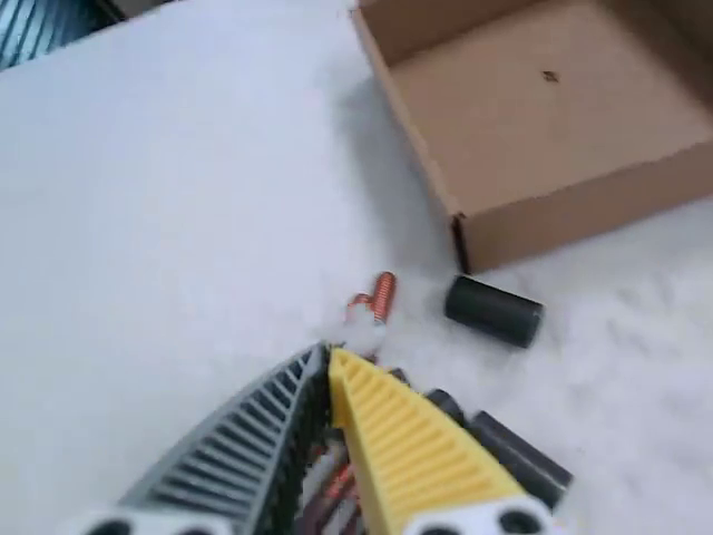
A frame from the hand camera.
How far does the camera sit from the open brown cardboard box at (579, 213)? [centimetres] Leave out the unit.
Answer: 20.4
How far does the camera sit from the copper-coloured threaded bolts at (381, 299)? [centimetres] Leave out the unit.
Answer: 22.4
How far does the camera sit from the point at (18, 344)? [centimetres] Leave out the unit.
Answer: 29.3
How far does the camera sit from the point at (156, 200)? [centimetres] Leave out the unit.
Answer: 31.7
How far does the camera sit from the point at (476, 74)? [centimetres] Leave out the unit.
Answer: 29.0
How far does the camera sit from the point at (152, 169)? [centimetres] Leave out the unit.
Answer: 33.5
